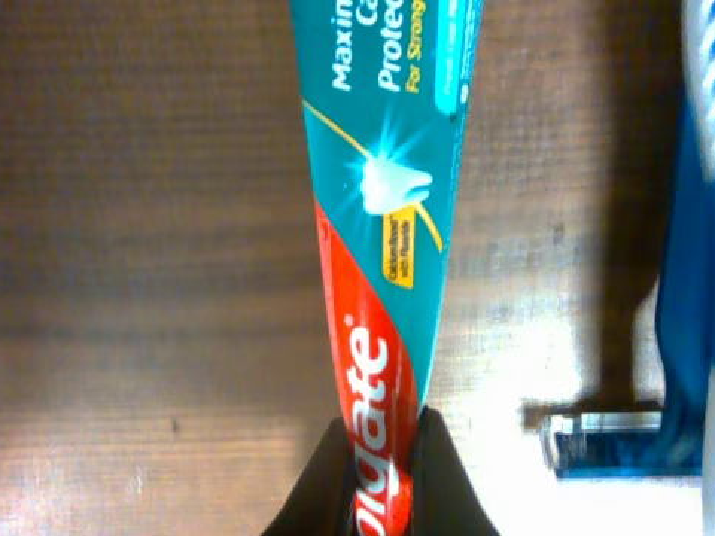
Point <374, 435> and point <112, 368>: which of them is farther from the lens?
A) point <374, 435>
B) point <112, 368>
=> B
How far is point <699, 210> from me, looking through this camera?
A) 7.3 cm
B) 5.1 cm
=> A
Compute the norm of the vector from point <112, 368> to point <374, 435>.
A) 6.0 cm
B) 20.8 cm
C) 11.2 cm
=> A
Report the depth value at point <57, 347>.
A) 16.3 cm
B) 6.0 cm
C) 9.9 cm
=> C
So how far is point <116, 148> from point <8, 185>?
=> 2.2 cm
